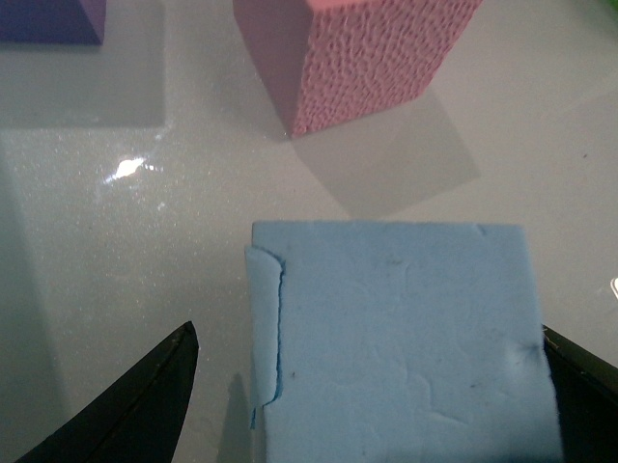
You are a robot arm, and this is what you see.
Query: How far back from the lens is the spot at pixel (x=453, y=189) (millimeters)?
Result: Estimated at 160mm.
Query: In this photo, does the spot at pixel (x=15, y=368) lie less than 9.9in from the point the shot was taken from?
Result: Yes.
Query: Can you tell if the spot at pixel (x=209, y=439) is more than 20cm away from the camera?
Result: No.
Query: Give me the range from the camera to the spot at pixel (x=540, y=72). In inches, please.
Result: Around 7.2in.
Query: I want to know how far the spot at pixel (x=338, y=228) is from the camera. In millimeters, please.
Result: Around 77mm.
